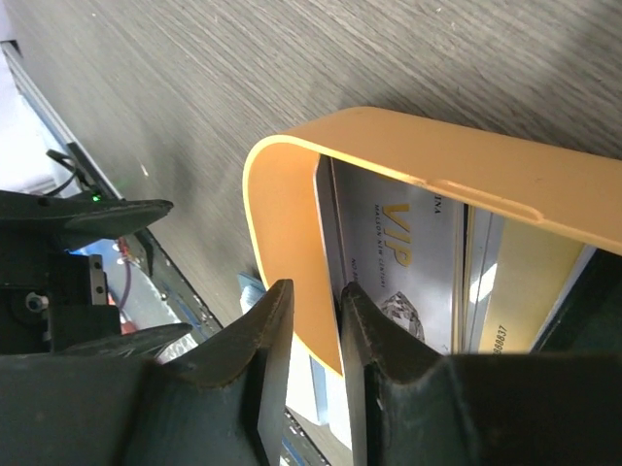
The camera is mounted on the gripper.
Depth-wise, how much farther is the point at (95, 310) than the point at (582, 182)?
Roughly 22.2 cm
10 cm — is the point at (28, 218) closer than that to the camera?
No
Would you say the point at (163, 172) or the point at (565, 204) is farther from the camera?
The point at (163, 172)
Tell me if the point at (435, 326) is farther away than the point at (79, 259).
No
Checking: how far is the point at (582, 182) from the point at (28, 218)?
Roughly 30.9 cm
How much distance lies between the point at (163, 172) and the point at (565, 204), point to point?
Roughly 31.9 cm
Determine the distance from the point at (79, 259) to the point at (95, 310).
Roughly 4.5 cm
